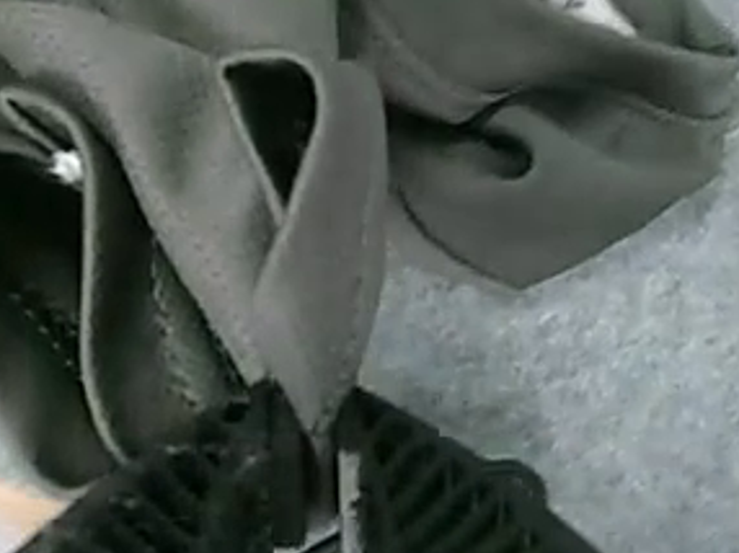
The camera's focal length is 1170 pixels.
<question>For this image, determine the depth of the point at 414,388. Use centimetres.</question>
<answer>~24 centimetres</answer>
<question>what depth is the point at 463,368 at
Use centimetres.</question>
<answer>~24 centimetres</answer>
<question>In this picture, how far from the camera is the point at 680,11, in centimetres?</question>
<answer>~21 centimetres</answer>
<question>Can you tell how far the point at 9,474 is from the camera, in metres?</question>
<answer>~0.24 metres</answer>
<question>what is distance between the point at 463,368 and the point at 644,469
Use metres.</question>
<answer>~0.05 metres</answer>
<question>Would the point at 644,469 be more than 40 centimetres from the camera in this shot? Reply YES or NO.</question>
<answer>NO</answer>
